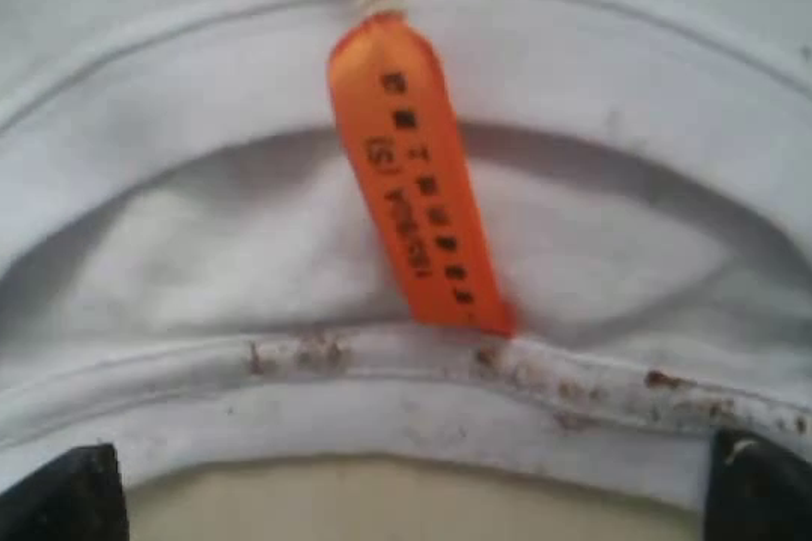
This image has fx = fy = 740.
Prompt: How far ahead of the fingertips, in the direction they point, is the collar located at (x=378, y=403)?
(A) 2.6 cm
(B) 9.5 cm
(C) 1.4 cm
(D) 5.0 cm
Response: C

